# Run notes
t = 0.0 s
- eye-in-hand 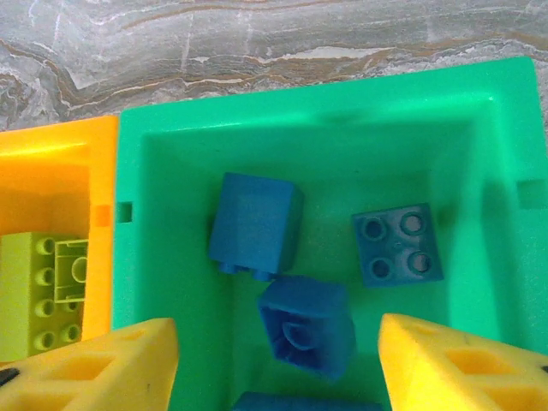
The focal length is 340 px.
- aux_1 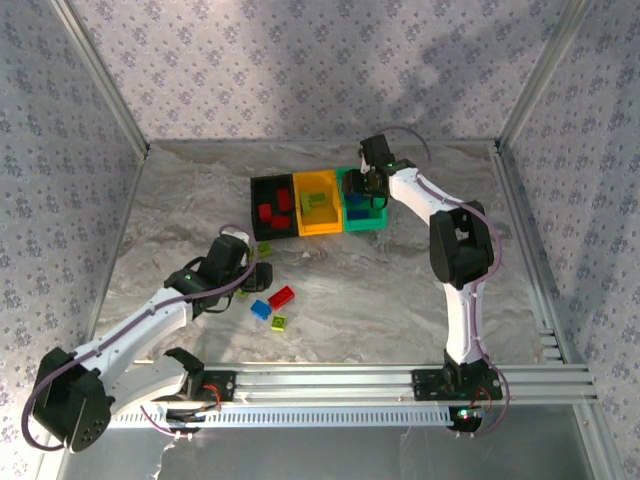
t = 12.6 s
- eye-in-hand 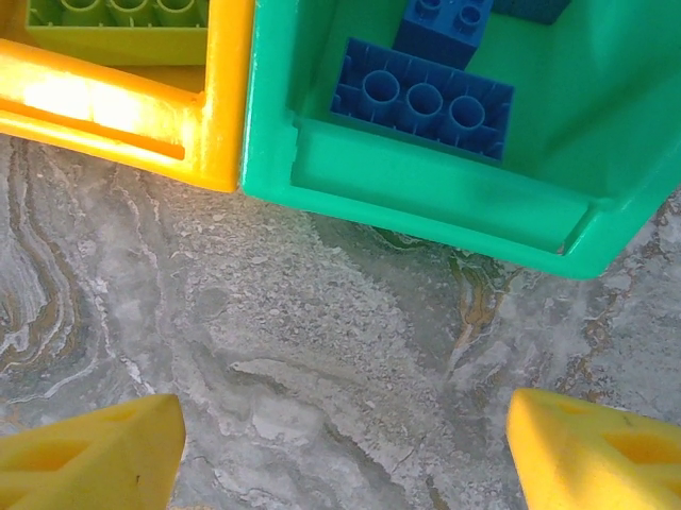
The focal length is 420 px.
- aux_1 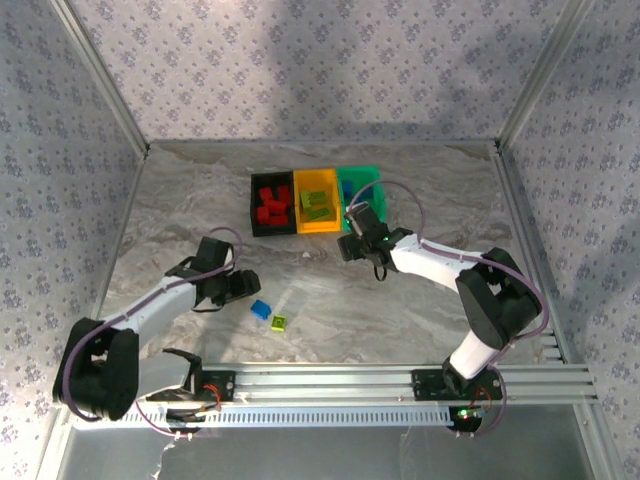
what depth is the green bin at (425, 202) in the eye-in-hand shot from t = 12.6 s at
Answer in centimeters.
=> 12.6
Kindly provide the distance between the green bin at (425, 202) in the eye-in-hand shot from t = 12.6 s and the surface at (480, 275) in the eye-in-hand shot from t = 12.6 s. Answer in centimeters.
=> 5.3
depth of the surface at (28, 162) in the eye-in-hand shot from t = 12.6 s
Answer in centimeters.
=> 15.7
